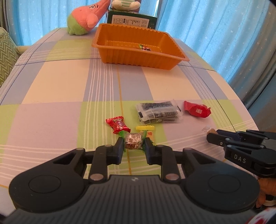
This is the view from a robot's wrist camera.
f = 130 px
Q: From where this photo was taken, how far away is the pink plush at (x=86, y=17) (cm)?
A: About 40.8 cm from the camera.
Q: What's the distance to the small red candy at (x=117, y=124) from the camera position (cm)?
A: Roughly 19.6 cm from the viewpoint.
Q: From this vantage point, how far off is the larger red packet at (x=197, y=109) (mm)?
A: About 254 mm.
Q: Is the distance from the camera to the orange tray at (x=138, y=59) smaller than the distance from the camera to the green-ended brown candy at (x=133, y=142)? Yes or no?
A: no
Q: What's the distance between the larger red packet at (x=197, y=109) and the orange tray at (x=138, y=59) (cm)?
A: I'd say 19.9 cm.
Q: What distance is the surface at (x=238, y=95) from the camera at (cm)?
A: It's about 99.8 cm away.
